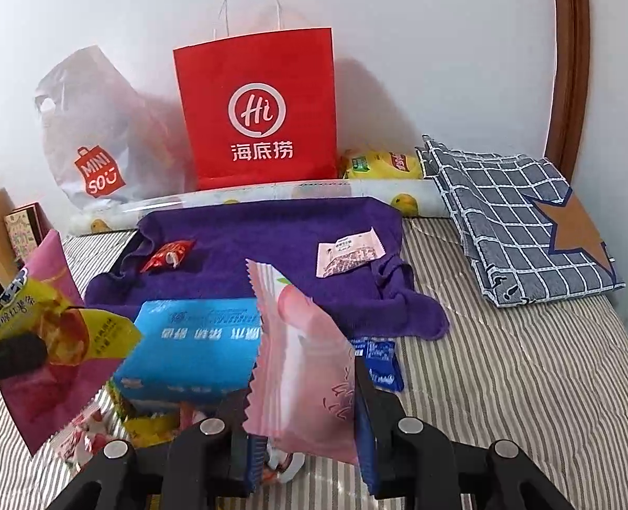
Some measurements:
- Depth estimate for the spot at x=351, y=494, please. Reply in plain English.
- The camera is separated from the spot at x=351, y=494 by 0.175 metres.
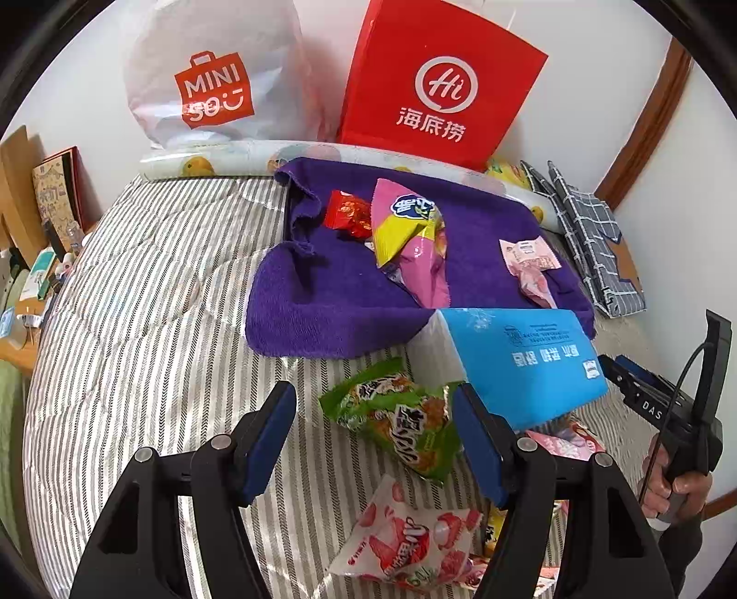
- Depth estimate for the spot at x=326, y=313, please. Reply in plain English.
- The camera is separated from the spot at x=326, y=313 by 0.170 metres.
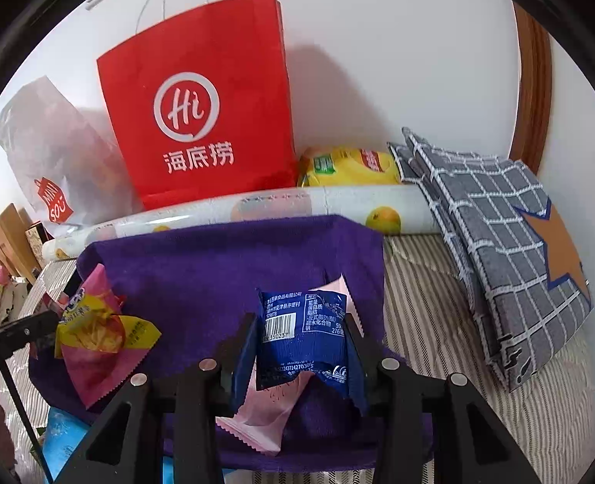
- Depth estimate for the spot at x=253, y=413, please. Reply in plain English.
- The camera is separated from the spot at x=253, y=413 by 0.104 metres.
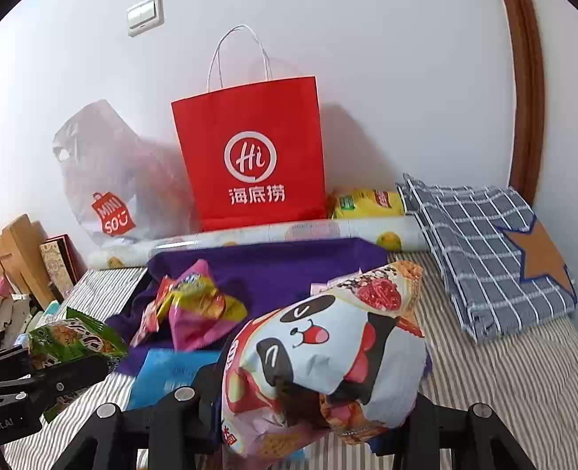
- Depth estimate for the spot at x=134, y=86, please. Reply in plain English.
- The camera is separated from the spot at x=134, y=86 by 0.465 metres.
